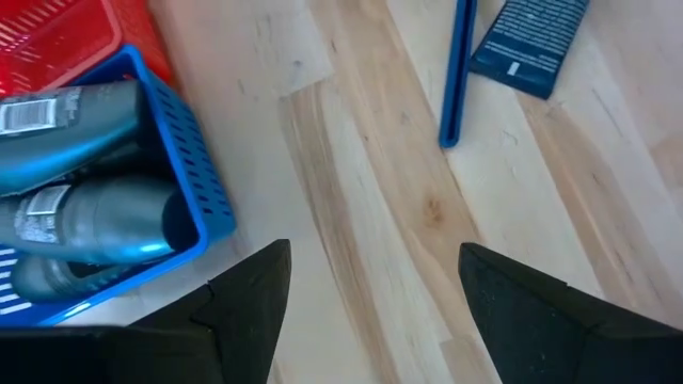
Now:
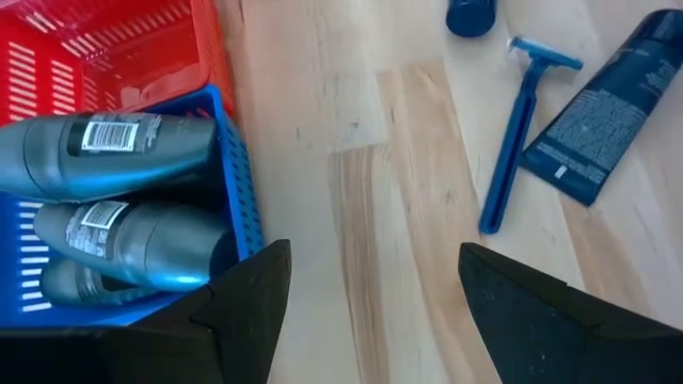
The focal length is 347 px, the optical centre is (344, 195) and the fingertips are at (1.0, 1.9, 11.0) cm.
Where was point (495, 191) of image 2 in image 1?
[449, 102]
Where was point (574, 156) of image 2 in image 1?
[524, 48]
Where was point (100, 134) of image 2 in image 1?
[16, 116]
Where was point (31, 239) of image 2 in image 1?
out of view
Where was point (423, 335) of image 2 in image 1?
[400, 261]
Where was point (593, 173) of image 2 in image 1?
[547, 62]
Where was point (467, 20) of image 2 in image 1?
out of view
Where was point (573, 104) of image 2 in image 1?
out of view
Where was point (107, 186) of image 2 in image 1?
[40, 169]
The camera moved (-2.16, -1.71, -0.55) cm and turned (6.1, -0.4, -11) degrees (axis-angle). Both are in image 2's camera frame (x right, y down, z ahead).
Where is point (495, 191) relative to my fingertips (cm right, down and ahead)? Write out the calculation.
In image 1: (449, 102)
Lens distortion: small
Corrected for the turn = (449, 102) rotated by (-6.1, 0.4, 11) degrees = (462, 162)
Shift in x = 462 - 495 = -33 px
Pixels from centre = 462 - 344 = 118 px
Depth = (focal length * move right - pixels from centre * move ahead) / shift = (347 * (-2.16) - 118 * (-0.55)) / (-33) = (-749.52 - (-64.9)) / (-33) = -684.62 / (-33) = 20.7 cm
Right of the camera ≈ 9.2 cm
Down from the camera ≈ -0.2 cm
From the fingertips = (right, down, depth) - fingertips = (9.2, -0.2, 20.7) - (1.0, 1.9, 11.0) = (8.2, -2.1, 9.7) cm
Would the fingertips close on that exact spot? no
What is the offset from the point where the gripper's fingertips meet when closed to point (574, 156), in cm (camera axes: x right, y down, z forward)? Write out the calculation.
In image 1: (524, 48)
Lens distortion: small
Corrected for the turn = (524, 48) rotated by (-6.1, 0.4, 11) degrees = (542, 125)
Shift in x = 542 - 574 = -32 px
Pixels from centre = 542 - 344 = 198 px
Depth = (focal length * move right - pixels from centre * move ahead) / shift = (347 * (-2.16) - 198 * (-0.55)) / (-32) = (-749.52 - (-108.9)) / (-32) = -640.62 / (-32) = 20.0 cm
Right of the camera ≈ 13.5 cm
Down from the camera ≈ -2.3 cm
From the fingertips = (right, down, depth) - fingertips = (13.5, -2.3, 20.0) - (1.0, 1.9, 11.0) = (12.5, -4.2, 9.0) cm
Would the fingertips close on that exact spot? no
